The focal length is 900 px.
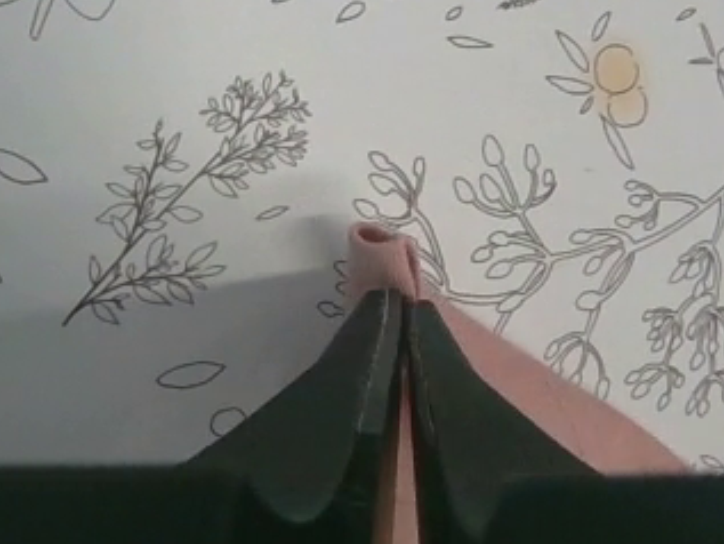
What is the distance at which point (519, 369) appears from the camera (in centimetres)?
17.8

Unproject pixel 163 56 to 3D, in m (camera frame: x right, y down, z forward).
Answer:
(-0.033, -0.036, 0.149)

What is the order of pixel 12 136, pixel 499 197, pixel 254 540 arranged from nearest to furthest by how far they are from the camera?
pixel 254 540, pixel 12 136, pixel 499 197

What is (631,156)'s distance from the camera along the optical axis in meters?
0.18

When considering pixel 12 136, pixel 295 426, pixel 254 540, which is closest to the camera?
pixel 254 540

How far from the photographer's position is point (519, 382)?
17.8 centimetres

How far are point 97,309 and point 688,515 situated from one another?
13.2 centimetres

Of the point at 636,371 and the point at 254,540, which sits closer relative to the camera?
the point at 254,540

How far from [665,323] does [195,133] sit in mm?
106

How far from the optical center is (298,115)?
0.518 ft

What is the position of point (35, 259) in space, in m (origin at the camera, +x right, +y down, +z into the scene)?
(-0.053, -0.002, 0.148)

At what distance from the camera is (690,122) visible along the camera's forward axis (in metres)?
0.18

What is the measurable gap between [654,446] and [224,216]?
105 millimetres

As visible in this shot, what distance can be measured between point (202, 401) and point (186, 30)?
64 mm

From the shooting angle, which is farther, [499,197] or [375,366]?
[499,197]

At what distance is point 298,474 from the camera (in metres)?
0.08

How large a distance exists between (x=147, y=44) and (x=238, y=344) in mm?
54

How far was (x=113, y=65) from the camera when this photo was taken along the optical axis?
0.483 ft

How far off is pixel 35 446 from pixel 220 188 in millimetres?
52

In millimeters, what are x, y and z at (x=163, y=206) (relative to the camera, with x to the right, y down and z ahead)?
(-33, -11, 153)

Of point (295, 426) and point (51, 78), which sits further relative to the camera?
point (51, 78)

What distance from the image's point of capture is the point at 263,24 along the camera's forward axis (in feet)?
0.51

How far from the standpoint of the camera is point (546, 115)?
0.17 metres
